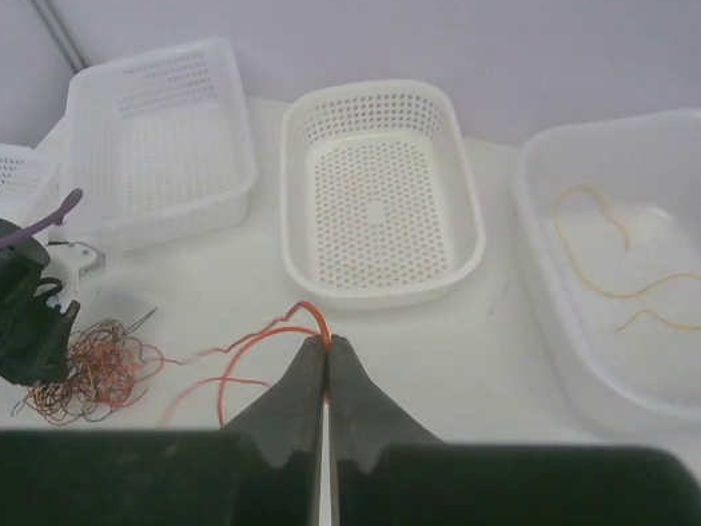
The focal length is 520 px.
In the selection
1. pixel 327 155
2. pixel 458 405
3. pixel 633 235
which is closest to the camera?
pixel 458 405

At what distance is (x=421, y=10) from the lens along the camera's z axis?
0.699 meters

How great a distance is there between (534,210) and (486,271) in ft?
0.483

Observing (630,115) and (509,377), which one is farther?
(630,115)

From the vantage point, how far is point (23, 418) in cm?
61.4

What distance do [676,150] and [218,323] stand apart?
610 millimetres

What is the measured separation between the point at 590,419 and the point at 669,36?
447mm

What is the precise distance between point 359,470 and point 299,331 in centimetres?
62.4

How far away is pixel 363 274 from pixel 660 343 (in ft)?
1.194

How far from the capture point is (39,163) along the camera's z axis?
736mm

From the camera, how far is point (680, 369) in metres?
0.600

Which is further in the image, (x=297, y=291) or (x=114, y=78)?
(x=114, y=78)

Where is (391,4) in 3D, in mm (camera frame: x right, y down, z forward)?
(54, -342, 706)

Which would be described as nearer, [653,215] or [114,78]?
[653,215]

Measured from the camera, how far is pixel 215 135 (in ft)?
2.855

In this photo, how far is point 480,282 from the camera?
0.683 meters

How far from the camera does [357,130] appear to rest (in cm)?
83.0

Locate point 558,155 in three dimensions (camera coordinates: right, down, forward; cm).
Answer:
(25.1, -12.9, 64.5)

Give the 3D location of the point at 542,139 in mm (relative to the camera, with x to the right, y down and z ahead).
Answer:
(222, -143, 619)

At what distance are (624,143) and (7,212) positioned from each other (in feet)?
2.940

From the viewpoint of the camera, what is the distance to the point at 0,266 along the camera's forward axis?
16.68 inches

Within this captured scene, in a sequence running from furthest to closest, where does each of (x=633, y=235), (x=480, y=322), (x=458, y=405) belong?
(x=633, y=235)
(x=480, y=322)
(x=458, y=405)

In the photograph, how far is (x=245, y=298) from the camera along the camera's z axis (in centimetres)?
69.0
